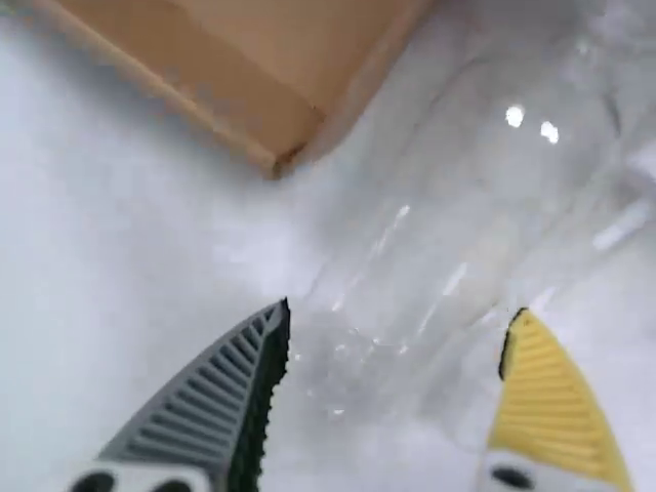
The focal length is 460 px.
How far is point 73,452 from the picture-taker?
21.5 centimetres

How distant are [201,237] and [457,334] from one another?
92 mm

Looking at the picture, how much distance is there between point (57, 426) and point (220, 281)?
0.12 metres

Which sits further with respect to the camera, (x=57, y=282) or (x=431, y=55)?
(x=57, y=282)

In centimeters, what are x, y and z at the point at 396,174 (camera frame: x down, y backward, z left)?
(-2.3, -14.1, -2.0)

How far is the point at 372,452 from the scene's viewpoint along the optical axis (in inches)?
6.69

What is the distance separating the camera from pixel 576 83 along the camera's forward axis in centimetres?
12.2

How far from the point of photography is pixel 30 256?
18.6cm

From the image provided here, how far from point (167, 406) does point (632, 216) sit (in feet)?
0.41

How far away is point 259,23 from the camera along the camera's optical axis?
15.2 centimetres

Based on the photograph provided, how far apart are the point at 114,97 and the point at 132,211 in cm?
3.9

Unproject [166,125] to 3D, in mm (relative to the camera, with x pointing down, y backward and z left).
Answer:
(-41, -153, 54)

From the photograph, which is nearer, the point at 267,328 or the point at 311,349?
the point at 267,328

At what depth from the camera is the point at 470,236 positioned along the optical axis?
0.14 meters

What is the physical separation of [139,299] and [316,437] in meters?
0.08

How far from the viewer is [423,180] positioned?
0.14m

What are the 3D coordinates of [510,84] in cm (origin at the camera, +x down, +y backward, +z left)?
(-4.5, -12.6, -4.9)

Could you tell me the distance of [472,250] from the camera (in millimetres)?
139

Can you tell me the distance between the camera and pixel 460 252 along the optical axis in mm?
140

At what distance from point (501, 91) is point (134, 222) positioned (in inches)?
5.04
